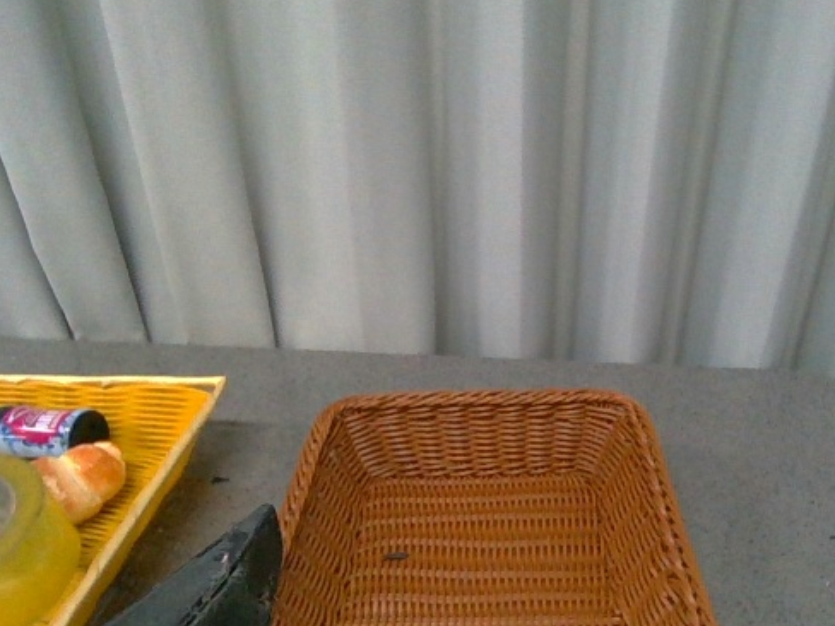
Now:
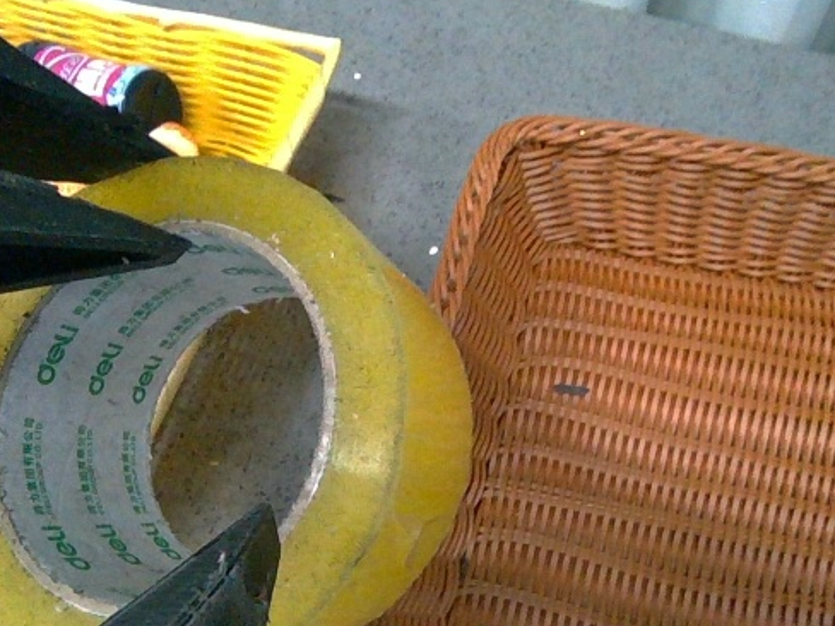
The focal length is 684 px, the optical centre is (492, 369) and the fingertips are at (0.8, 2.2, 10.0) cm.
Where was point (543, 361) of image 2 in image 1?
[375, 544]
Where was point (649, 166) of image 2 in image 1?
[428, 413]
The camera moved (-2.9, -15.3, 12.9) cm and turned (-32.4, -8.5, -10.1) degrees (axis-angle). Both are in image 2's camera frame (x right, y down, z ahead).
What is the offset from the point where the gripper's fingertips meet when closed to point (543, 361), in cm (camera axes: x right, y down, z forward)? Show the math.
Match in image 1: (375, 544)
Lens distortion: small
Without the rotation = (375, 544) rotated by (32.4, 8.5, 10.1) degrees = (484, 133)
Shift in y = 133 − 361 = -228 px
Pixels from centre = 133 − 369 = -236 px
Depth = (focal length × move down − pixels from centre × move ahead) / shift = (684 × (-15.3) − (-236) × 12.9) / (-228) = (-10465.2 − (-3044.4)) / (-228) = -7420.8 / (-228) = 32.5 cm
Right of the camera = (x − centre x) × depth / focal length = (543 − 492) × 32.5 / 684 = 2.4 cm
Down from the camera = (y − centre y) × depth / focal length = (361 − 369) × 32.5 / 684 = -0.4 cm
Offset = (right, down, depth) − fingertips = (2.4, -0.4, 32.5) − (0.8, 2.2, 10.0) = (1.6, -2.6, 22.5) cm
Between the fingers? no
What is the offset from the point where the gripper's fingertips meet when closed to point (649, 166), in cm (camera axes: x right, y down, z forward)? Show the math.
Match in image 1: (428, 413)
Lens distortion: small
Without the rotation = (428, 413) rotated by (32.4, 8.5, 10.1) degrees = (561, -8)
Shift in y = -8 − 166 = -174 px
Pixels from centre = -8 − 369 = -377 px
Depth = (focal length × move down − pixels from centre × move ahead) / shift = (684 × (-15.3) − (-377) × 12.9) / (-174) = (-10465.2 − (-4863.3)) / (-174) = -5601.9 / (-174) = 32.2 cm
Right of the camera = (x − centre x) × depth / focal length = (649 − 492) × 32.2 / 684 = 7.4 cm
Down from the camera = (y − centre y) × depth / focal length = (166 − 369) × 32.2 / 684 = -9.6 cm
Offset = (right, down, depth) − fingertips = (7.4, -9.6, 32.2) − (0.8, 2.2, 10.0) = (6.6, -11.8, 22.2) cm
Between the fingers? no
